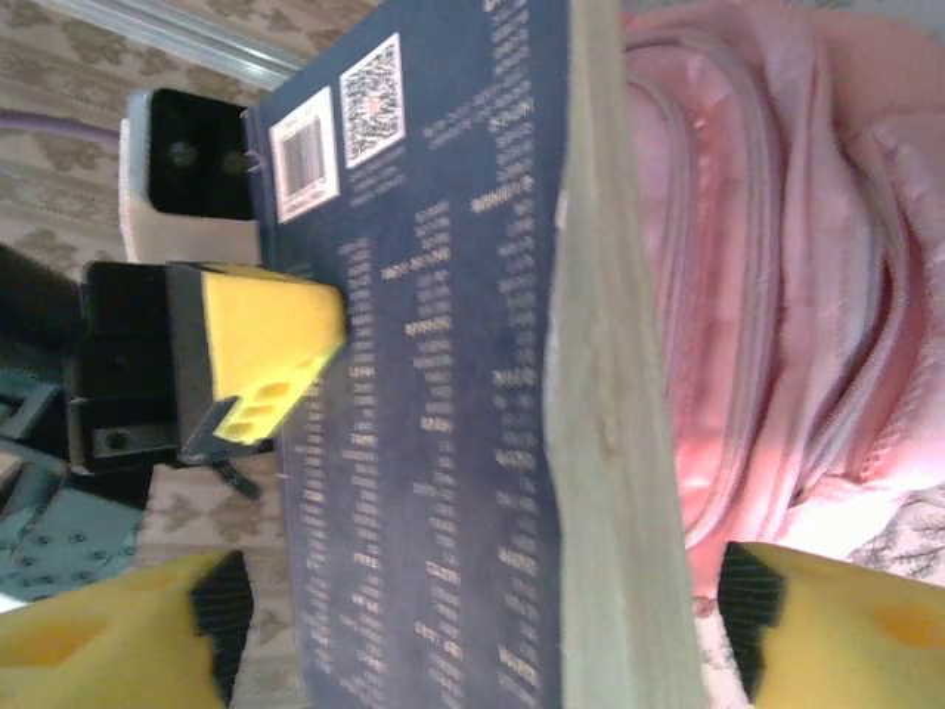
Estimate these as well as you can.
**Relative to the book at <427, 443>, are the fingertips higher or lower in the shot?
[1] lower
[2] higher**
[1] lower

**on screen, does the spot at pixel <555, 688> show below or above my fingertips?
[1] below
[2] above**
[1] below

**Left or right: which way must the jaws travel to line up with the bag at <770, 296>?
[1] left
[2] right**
[2] right

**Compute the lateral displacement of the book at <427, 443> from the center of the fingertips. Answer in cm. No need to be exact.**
1 cm left.

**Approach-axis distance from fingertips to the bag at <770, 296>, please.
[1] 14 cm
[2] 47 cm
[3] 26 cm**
[1] 14 cm

